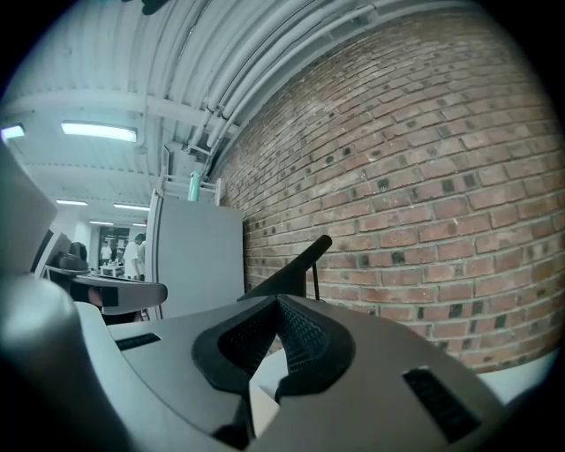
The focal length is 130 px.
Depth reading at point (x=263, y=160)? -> 871 mm
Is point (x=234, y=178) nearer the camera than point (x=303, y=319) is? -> Nope
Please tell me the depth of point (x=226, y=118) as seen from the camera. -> 1029 mm
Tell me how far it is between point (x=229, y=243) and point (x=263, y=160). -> 606 mm
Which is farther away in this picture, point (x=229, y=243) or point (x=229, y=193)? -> Point (x=229, y=193)
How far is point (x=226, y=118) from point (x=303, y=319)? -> 1573 mm
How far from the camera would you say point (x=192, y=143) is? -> 1335 mm
